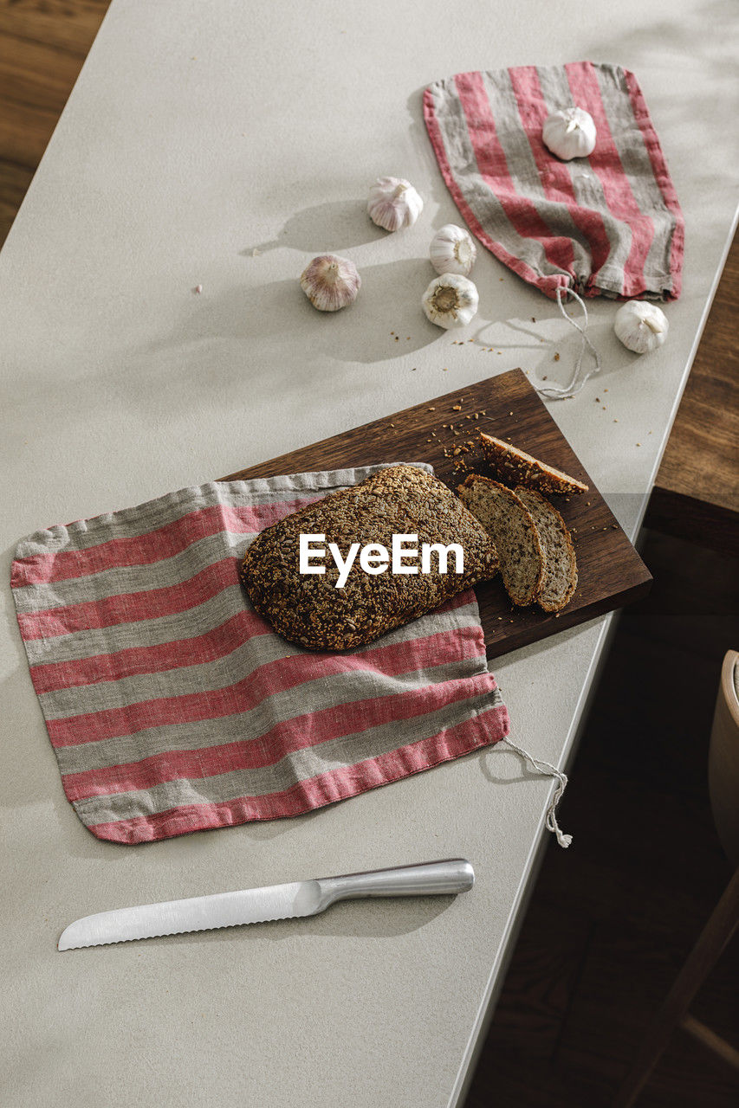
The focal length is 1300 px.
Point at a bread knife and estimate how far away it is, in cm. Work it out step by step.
Position in the image: (267, 905)
Edges: (60, 937), (473, 871)
Apparent size = sqrt((473 - 60)^2 + (937 - 871)^2) = 418 px
Real size: about 31.5 cm
Distance from the camera = focal length * real size / apparent size = 1300 * 31.5 / 418 = 98.0 cm
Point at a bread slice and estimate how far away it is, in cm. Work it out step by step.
Position in the image: (507, 534)
Edges: (477, 473), (534, 596)
Apparent size = sqrt((534 - 477)^2 + (596 - 473)^2) = 136 px
Real size: about 11.5 cm
Distance from the camera = focal length * real size / apparent size = 1300 * 11.5 / 136 = 109.9 cm
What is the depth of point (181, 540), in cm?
109.0
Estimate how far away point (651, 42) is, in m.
1.450
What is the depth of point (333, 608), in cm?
102.5
